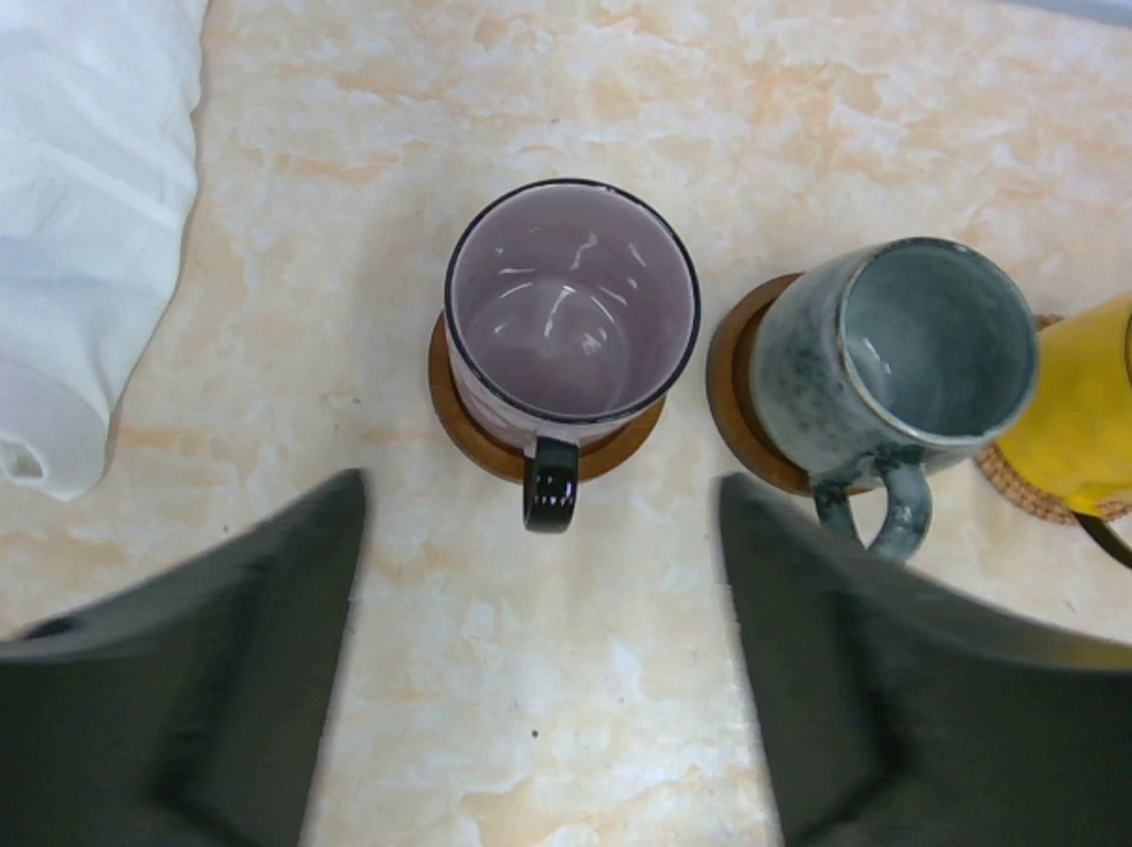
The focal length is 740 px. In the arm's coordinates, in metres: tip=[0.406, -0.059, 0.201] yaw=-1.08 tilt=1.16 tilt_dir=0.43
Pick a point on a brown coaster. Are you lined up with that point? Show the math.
Brown coaster: pixel (485, 452)
Where the gripper would land, going straight down: (497, 558)
Gap right in the image ≈ -0.007 m
Gap up in the image ≈ 0.044 m
Image right, in the arm's axes = (cos(yaw), sin(yaw)) = (cos(-1.08), sin(-1.08)) = (0.471, -0.882)
Image up, in the arm's axes = (-sin(yaw), cos(yaw)) = (0.882, 0.471)
Move = gap right * image right + gap up * image up = -0.007 * (0.471, -0.882) + 0.044 * (0.882, 0.471) = (0.036, 0.027) m
Target = tip + move = (0.406, -0.059) + (0.036, 0.027) = (0.442, -0.032) m
Length of the move = sqrt(0.036^2 + 0.027^2) = 0.045 m
Lined up (within 0.02 m)? 0.045 >= 0.02, so no
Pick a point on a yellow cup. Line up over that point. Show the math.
Yellow cup: pixel (1067, 447)
Where the gripper would land, going straight down: (497, 558)
Gap right in the image ≈ 0.238 m
Gap up in the image ≈ 0.044 m
Image right, in the arm's axes = (cos(yaw), sin(yaw)) = (cos(-1.08), sin(-1.08)) = (0.471, -0.882)
Image up, in the arm's axes = (-sin(yaw), cos(yaw)) = (0.882, 0.471)
Move = gap right * image right + gap up * image up = 0.238 * (0.471, -0.882) + 0.044 * (0.882, 0.471) = (0.151, -0.189) m
Target = tip + move = (0.406, -0.059) + (0.151, -0.189) = (0.557, -0.248) m
Length of the move = sqrt(0.151^2 + (-0.189)^2) = 0.242 m
Already lined up (within 0.02 m)? 0.242 >= 0.02, so no
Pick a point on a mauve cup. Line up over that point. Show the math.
Mauve cup: pixel (573, 300)
Where the gripper would land, going straight down: (497, 558)
Gap right in the image ≈ 0.031 m
Gap up in the image ≈ 0.114 m
Image right, in the arm's axes = (cos(yaw), sin(yaw)) = (cos(-1.08), sin(-1.08)) = (0.471, -0.882)
Image up, in the arm's axes = (-sin(yaw), cos(yaw)) = (0.882, 0.471)
Move = gap right * image right + gap up * image up = 0.031 * (0.471, -0.882) + 0.114 * (0.882, 0.471) = (0.115, 0.026) m
Target = tip + move = (0.406, -0.059) + (0.115, 0.026) = (0.521, -0.033) m
Length of the move = sqrt(0.115^2 + 0.026^2) = 0.118 m
Already lined up (within 0.02 m)? 0.118 >= 0.02, so no
